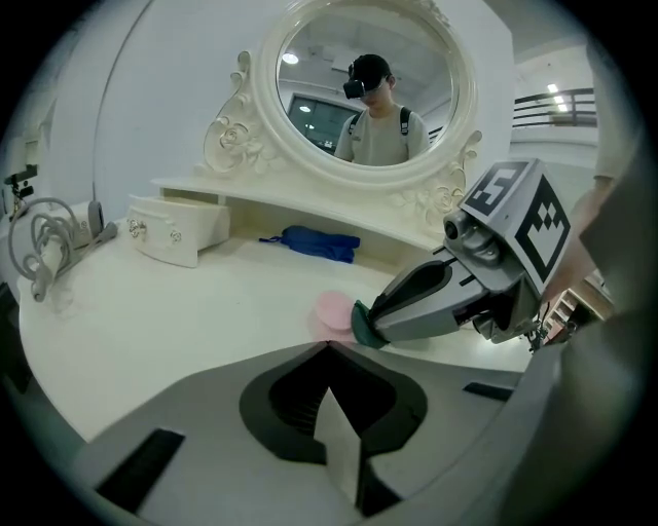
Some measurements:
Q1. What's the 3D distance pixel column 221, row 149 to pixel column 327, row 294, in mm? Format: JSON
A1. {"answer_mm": 375}

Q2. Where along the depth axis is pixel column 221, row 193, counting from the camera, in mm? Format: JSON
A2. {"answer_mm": 196}

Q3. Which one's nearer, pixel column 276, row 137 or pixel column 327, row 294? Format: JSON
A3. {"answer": "pixel column 327, row 294"}

